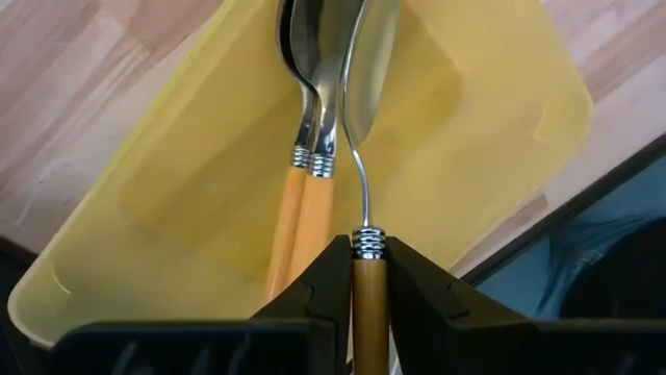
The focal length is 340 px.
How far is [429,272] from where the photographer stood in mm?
78

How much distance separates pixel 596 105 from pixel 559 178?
0.167 ft

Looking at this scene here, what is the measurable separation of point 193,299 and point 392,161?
5.45 inches

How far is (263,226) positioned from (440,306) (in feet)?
0.460

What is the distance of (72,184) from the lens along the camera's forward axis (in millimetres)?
152

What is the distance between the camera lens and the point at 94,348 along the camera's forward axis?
35 mm

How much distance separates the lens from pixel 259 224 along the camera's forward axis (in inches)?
7.40

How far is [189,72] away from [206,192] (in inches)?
2.30

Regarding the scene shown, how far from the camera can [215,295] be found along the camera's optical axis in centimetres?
19.5

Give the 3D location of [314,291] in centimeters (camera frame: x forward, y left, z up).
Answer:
(6.8, 0.4, -2.0)

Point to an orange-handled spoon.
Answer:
(365, 125)

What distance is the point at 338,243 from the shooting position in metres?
0.097

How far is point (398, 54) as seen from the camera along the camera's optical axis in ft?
0.528

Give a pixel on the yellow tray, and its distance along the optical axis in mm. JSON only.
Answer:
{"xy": [187, 157], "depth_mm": 160}

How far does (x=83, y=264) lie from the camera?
0.536 ft

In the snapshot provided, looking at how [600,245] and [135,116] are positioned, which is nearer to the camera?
[135,116]

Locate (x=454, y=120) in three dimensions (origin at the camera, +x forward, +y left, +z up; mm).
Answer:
(186, -66, 39)

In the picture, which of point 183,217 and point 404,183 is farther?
point 404,183
